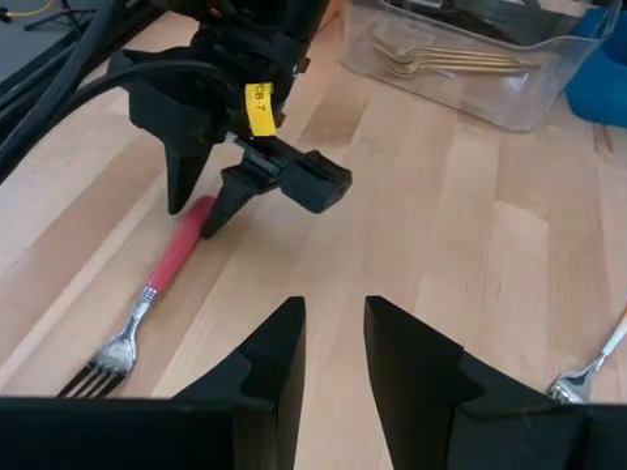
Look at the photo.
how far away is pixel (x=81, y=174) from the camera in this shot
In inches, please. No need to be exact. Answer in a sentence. Looking through the camera, pixel (x=81, y=174) is about 14 inches away.
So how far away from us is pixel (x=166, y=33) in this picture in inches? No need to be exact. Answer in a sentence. The image puts pixel (x=166, y=33) at a depth of 20 inches.
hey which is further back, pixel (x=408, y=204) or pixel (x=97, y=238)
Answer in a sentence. Looking at pixel (x=408, y=204) and pixel (x=97, y=238), the one further back is pixel (x=408, y=204).
